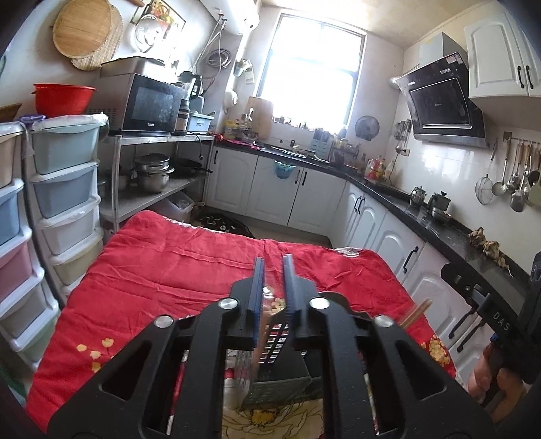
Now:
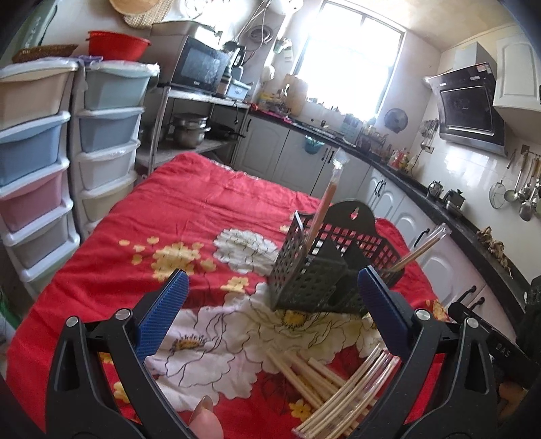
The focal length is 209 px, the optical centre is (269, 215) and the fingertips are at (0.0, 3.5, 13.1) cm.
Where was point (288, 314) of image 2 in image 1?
[256, 414]
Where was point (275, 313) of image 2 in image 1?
[241, 415]
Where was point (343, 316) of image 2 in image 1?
[320, 402]
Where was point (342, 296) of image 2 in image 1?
[316, 387]
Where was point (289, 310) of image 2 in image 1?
[257, 409]
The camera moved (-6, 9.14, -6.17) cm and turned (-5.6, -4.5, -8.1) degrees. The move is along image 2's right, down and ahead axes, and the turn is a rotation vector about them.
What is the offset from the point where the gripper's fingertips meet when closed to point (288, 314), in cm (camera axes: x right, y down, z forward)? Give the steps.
Match in image 1: (256, 414)
Lens distortion: too large to triangulate
Depth: about 25.3 cm
Right of the camera: about 2.5 cm
Down from the camera: about 13.1 cm
From the fingertips = (right, down, depth) - fingertips = (2.5, 13.1, 25.3) - (0.0, 3.5, 13.1) = (2.5, 9.6, 12.2) cm
Would the fingertips close on that exact spot? no
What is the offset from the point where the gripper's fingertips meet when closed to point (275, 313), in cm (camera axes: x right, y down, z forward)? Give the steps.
Match in image 1: (241, 415)
Lens distortion: too large to triangulate
Depth: about 24.9 cm
Right of the camera: about 0.8 cm
Down from the camera: about 12.7 cm
From the fingertips = (right, down, depth) - fingertips = (0.8, 12.7, 24.9) - (0.0, 3.5, 13.1) = (0.8, 9.2, 11.8) cm
Would the fingertips close on that exact spot? no
